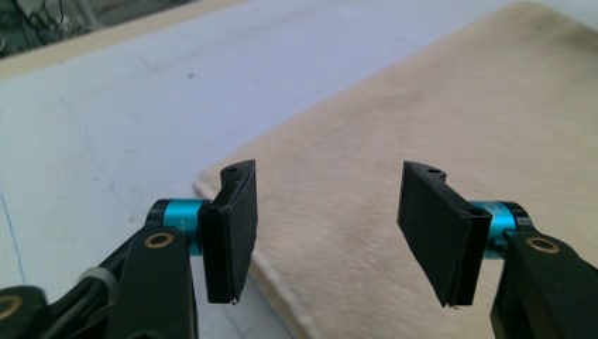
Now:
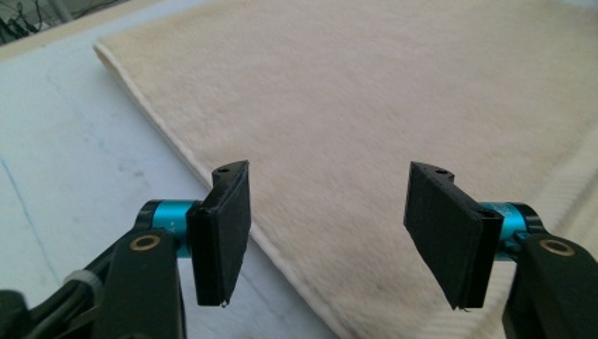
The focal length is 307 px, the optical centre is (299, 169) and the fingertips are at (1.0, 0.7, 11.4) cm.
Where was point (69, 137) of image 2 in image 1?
[78, 174]
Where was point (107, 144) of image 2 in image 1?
[119, 187]
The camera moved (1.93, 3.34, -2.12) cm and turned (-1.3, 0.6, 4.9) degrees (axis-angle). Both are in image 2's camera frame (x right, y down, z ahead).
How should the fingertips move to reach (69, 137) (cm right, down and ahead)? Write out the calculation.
Match in image 1: (78, 174)
Lens distortion: small
With the camera's turn undone = (78, 174) rotated by (1.3, -0.6, -4.9) degrees = (74, 186)
Disparity in y = 186 − 137 = 49 px
Pixels from centre = 186 − 169 = 17 px
Depth = (focal length × move down − pixels from centre × move ahead) ÷ disparity = (307 × 3.34 − 17 × (-2.12)) ÷ 49 = (1025.38 − (-36.04)) ÷ 49 = 1061.42 ÷ 49 = 21.7 cm
Right of the camera ≈ -16.4 cm
Down from the camera ≈ -2.3 cm
Offset = (right, down, depth) − fingertips = (-16.4, -2.3, 21.7) − (1.0, 0.7, 11.4) = (-17.4, -3.0, 10.3) cm
Is that point where the fingertips would close? no
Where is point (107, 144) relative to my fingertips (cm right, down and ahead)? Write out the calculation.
Match in image 1: (119, 187)
Lens distortion: small
With the camera's turn undone = (119, 187) rotated by (1.3, -0.6, -4.9) degrees = (117, 196)
Disparity in y = 196 − 144 = 52 px
Pixels from centre = 196 − 169 = 27 px
Depth = (focal length × move down − pixels from centre × move ahead) ÷ disparity = (307 × 3.34 − 27 × (-2.12)) ÷ 52 = (1025.38 − (-57.24)) ÷ 52 = 1082.62 ÷ 52 = 20.8 cm
Right of the camera = (x − centre x) × depth ÷ focal length = (107 − 299) × 20.8 ÷ 307 = -13.0 cm
Down from the camera = (y − centre y) × depth ÷ focal length = (144 − 169) × 20.8 ÷ 307 = -1.7 cm
Offset = (right, down, depth) − fingertips = (-13.0, -1.7, 20.8) − (1.0, 0.7, 11.4) = (-14.0, -2.4, 9.4) cm
Is that point where the fingertips would close? no
